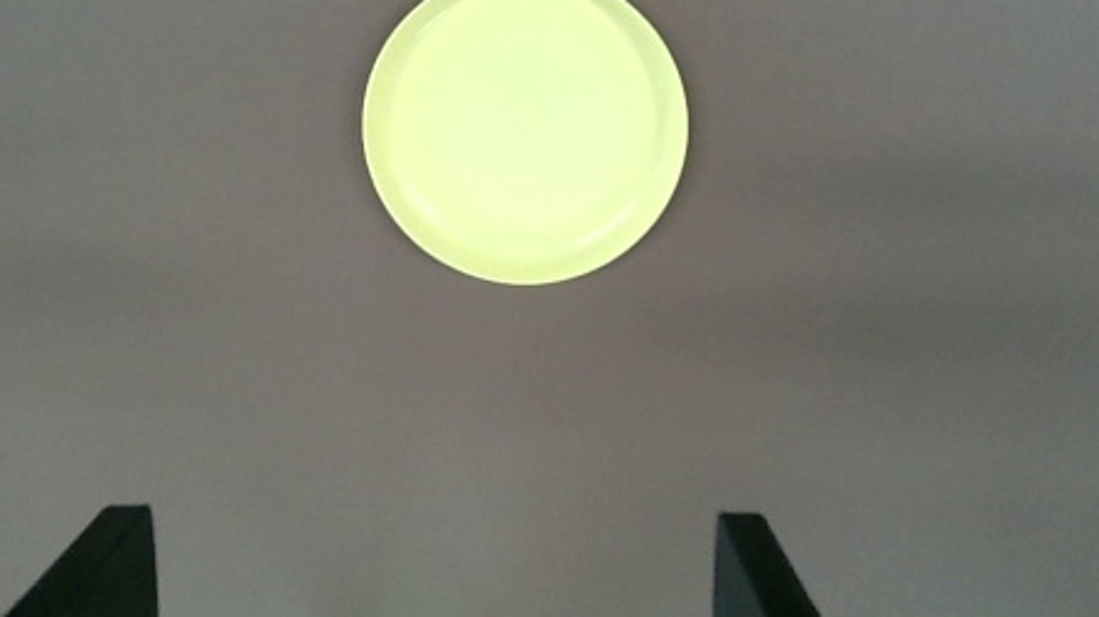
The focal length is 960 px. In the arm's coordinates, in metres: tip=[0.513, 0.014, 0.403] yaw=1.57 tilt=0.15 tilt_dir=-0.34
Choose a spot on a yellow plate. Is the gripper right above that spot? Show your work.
Yellow plate: pixel (527, 106)
Where the gripper would land: (517, 116)
Offset right in the picture ≈ 0.006 m
Offset up in the picture ≈ 0.006 m
Picture right, in the arm's axes = (cos(yaw), sin(yaw)) = (cos(1.57), sin(1.57)) = (0.001, 1.000)
Picture up, in the arm's axes = (-sin(yaw), cos(yaw)) = (-1.000, 0.001)
Move = offset right × picture right + offset up × picture up = 0.006 × (0.001, 1.000) + 0.006 × (-1.000, 0.001) = (-0.006, 0.006) m
Goal = tip + move = (0.513, 0.014) + (-0.006, 0.006) = (0.507, 0.020) m
Distance to move = √((-0.006)² + 0.006²) = 0.008 m
Lined up (within 0.02 m)? 0.008 < 0.02, so yes
